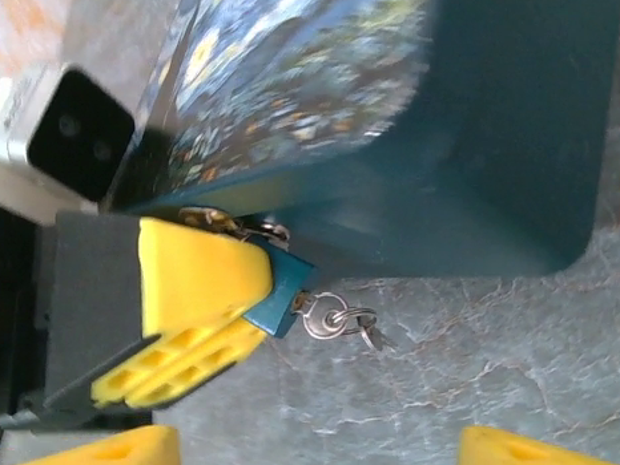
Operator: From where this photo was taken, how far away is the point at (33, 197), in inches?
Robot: 7.7 in
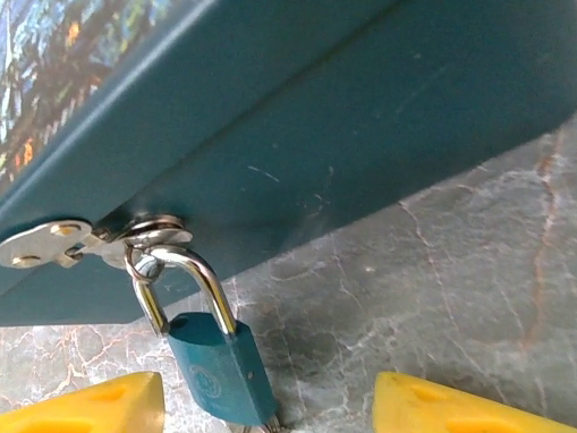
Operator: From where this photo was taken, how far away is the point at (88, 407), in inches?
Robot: 2.8 in
